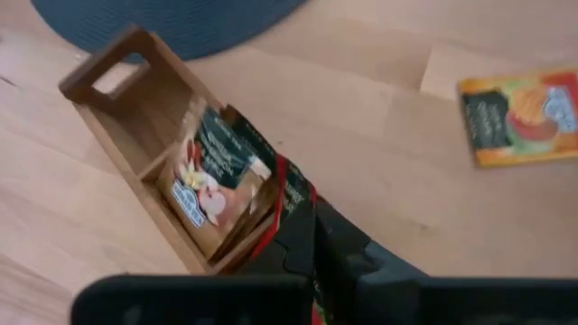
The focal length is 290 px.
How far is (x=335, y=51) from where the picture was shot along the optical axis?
0.236 metres

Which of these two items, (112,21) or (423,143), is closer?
(423,143)

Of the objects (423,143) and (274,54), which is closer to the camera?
(423,143)

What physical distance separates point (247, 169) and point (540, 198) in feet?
0.629

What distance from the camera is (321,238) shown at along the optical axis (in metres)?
0.081

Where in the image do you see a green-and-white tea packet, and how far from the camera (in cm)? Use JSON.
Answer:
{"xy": [212, 176], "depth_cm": 16.2}

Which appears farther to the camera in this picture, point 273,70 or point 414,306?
point 273,70

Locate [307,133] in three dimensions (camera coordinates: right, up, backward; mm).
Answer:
(14, 22, -224)

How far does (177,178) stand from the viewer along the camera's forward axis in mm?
180

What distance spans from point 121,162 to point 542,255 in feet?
0.896

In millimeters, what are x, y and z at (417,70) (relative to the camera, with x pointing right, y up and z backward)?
(98, 70, -223)

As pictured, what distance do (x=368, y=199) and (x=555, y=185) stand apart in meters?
0.121

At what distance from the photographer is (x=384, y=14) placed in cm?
23.8

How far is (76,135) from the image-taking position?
0.255 m

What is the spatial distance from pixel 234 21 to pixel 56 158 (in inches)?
7.74

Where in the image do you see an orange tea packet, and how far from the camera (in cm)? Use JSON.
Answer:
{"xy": [524, 118], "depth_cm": 20.1}

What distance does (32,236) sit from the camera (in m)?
0.239

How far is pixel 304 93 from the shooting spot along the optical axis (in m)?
0.232

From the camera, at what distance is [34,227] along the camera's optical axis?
0.789 feet
